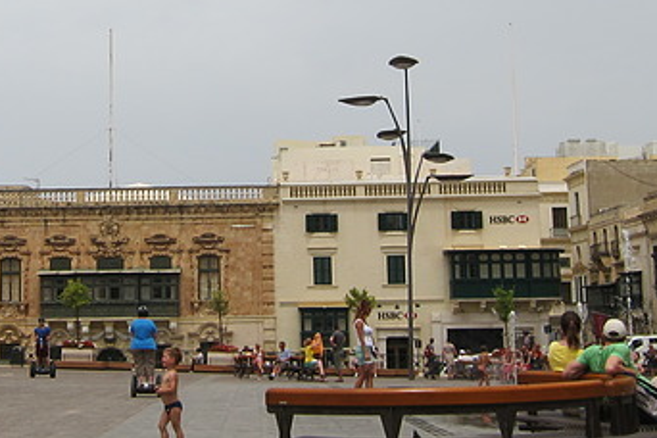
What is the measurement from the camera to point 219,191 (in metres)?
60.6

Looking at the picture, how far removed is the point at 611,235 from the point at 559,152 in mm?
18430

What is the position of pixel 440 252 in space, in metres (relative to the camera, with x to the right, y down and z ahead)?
(5.19, 1.52, 59.66)

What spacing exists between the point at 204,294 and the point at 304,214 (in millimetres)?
6131

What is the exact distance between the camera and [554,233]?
67725 millimetres

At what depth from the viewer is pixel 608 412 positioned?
9589 millimetres

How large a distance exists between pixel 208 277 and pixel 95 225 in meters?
6.08

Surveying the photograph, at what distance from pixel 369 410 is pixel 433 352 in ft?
151

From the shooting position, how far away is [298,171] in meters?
65.1

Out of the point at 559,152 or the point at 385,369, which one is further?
the point at 559,152

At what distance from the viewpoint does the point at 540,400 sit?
27.5 ft

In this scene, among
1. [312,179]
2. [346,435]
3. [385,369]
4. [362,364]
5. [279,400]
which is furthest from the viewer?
[312,179]

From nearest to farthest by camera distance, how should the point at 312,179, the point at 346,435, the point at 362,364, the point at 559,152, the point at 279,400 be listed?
the point at 279,400, the point at 346,435, the point at 362,364, the point at 312,179, the point at 559,152

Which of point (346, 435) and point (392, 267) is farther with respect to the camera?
point (392, 267)

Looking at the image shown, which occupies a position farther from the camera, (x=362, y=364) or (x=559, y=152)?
(x=559, y=152)

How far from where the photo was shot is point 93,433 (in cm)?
1574

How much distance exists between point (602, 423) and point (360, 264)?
1955 inches

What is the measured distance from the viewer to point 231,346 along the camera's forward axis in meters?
58.0

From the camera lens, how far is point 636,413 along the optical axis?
9672 millimetres

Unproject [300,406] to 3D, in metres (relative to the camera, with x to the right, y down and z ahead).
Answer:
(-0.20, 1.23, 8.41)

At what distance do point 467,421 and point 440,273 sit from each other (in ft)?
139

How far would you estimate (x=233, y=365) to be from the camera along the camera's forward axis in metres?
45.9

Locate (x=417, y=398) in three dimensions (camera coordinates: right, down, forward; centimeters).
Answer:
(55, 112, 807)
